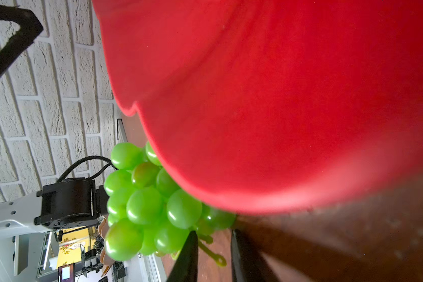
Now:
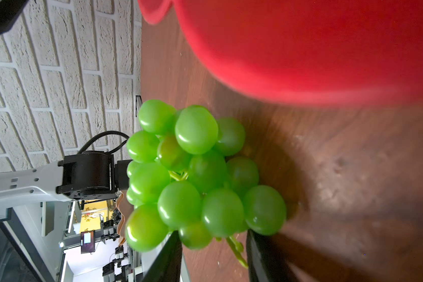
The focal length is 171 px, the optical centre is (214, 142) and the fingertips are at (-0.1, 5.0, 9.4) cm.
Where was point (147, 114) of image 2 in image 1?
[118, 155]
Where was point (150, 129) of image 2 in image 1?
[121, 166]
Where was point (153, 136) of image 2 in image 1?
[125, 172]
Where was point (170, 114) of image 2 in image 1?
[138, 151]
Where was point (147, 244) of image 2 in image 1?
[125, 252]
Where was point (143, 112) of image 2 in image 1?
[115, 153]
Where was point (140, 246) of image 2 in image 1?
[118, 255]
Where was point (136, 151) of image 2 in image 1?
[112, 188]
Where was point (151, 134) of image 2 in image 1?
[122, 170]
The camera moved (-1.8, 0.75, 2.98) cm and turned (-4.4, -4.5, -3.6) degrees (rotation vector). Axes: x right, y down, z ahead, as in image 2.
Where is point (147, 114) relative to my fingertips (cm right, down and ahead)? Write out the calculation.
In image 1: (118, 155)
Lens distortion: small, but non-square pixels can throw off triangulation
Depth ~ 9.7 cm
Right of the camera = (x - centre x) * depth / focal length = (147 - 214) * 9.7 / 171 = -3.8 cm
Down from the camera = (y - centre y) * depth / focal length = (114 - 142) * 9.7 / 171 = -1.6 cm
Offset = (right, down, depth) - fingertips = (-3.8, -1.6, 9.7) - (-0.1, 5.0, 9.4) = (-3.7, -6.6, 0.3) cm
Would closing now pinch that exact spot? no
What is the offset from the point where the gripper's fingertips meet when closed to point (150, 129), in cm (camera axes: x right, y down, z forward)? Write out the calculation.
In image 1: (121, 166)
Lens distortion: small, but non-square pixels can throw off triangulation
Depth ~ 9.8 cm
Right of the camera = (x - centre x) * depth / focal length = (150 - 214) * 9.8 / 171 = -3.7 cm
Down from the camera = (y - centre y) * depth / focal length = (129 - 142) * 9.8 / 171 = -0.7 cm
Offset = (right, down, depth) - fingertips = (-3.7, -0.7, 9.8) - (-0.1, 5.0, 9.4) = (-3.6, -5.7, 0.4) cm
Would closing now pinch that exact spot? no
